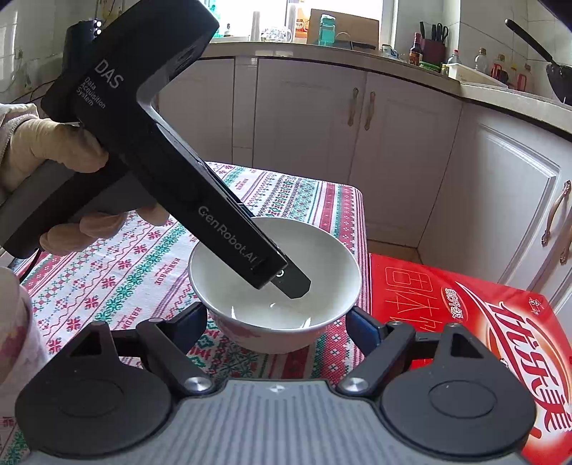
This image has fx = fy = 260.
1. How far away does the spot at x=72, y=397 sit from the point where this was shot? Report lengths in millimetres. Leave out the unit.
39
2. For this image, is the spot at x=388, y=366 less than 120 mm away from the camera? Reply YES or NO.
YES
3. Could you figure out which of the spot at x=91, y=273 and the spot at x=276, y=114 is farther away?
spot at x=276, y=114
4. What's the depth to the spot at x=181, y=260? Report lengths in millimetres. Leave out the unit.
256
5. Estimate the distance that separates the spot at x=456, y=339 and the spot at x=388, y=366. Report lengths in millimetres. Leave out the unit.
36
6. Roughly how far is the spot at x=291, y=66 from the spot at x=91, y=273 in the actual scene? Report lengths in millimetres. Leave out the unit.
877
7. How much distance separates the camera from the spot at x=291, y=66? Report lengths in millimetres. Leave out the unit.
767
